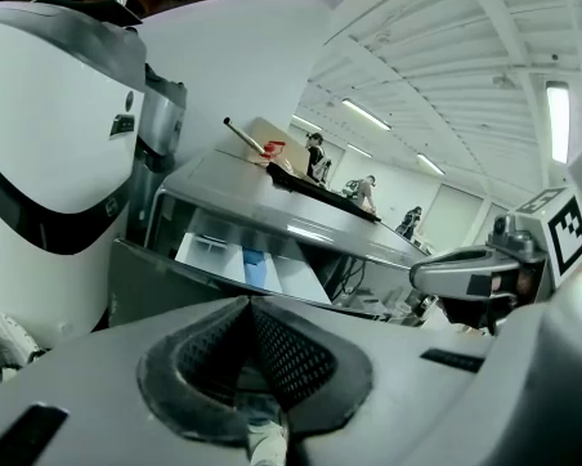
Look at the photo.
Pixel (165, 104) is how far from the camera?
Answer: ~68.8 cm
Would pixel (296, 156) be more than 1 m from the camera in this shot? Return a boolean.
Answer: True
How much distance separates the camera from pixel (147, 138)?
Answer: ~70.9 cm
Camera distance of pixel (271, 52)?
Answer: ~110.2 cm
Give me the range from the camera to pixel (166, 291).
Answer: ~10.1 cm
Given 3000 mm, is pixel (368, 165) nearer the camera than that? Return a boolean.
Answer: False
